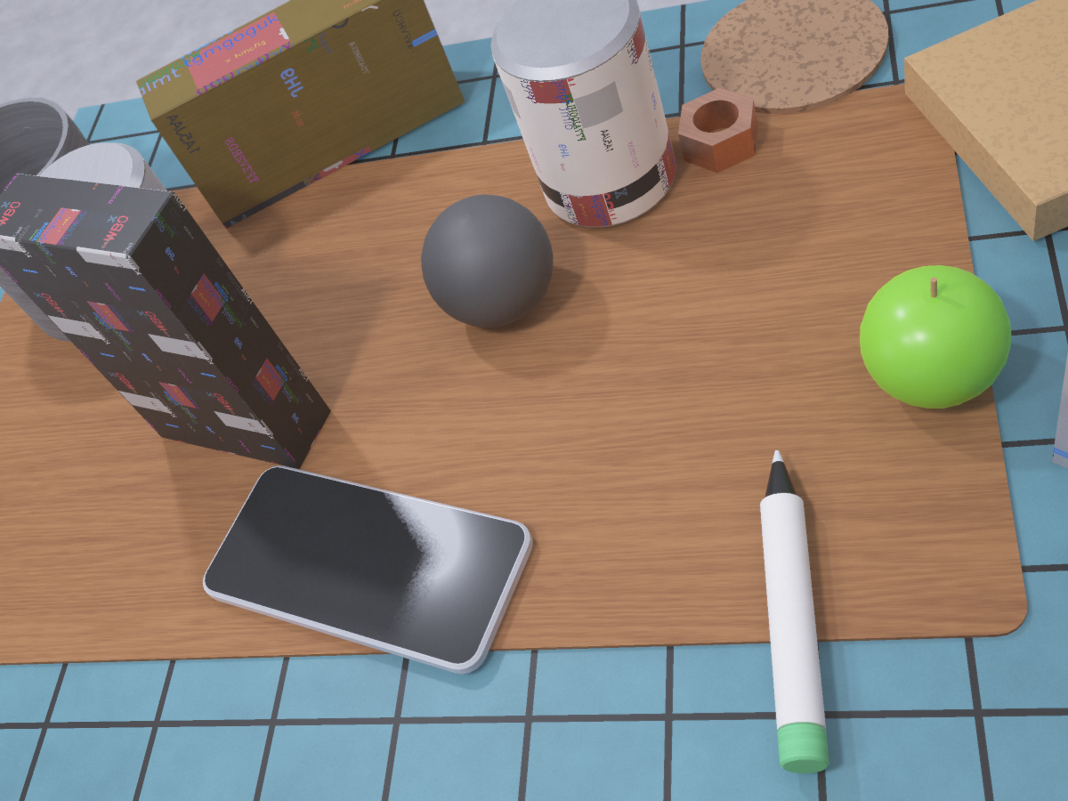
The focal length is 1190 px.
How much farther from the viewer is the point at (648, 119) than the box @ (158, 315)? 0.088 meters.
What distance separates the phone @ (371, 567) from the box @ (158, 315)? 0.147 meters.
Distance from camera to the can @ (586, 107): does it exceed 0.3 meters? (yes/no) Yes.
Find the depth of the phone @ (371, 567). 0.548 meters.
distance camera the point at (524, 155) 0.692 meters.
